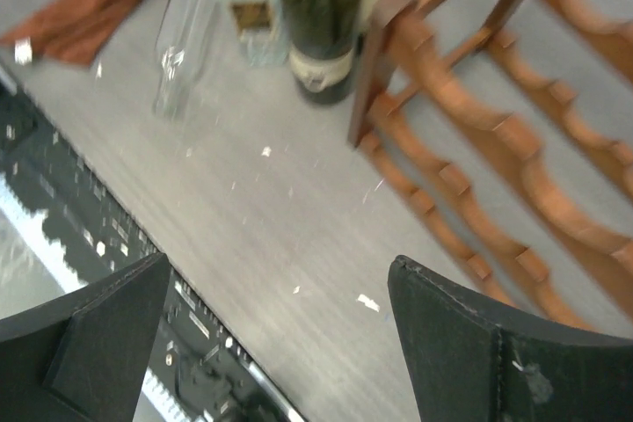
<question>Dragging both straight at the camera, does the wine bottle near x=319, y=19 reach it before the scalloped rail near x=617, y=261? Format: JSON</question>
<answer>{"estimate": "no"}</answer>
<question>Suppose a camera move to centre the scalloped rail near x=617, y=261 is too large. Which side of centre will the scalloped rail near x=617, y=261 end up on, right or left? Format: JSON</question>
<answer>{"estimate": "left"}</answer>
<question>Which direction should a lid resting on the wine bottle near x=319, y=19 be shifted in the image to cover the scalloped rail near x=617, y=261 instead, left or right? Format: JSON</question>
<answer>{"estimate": "right"}</answer>
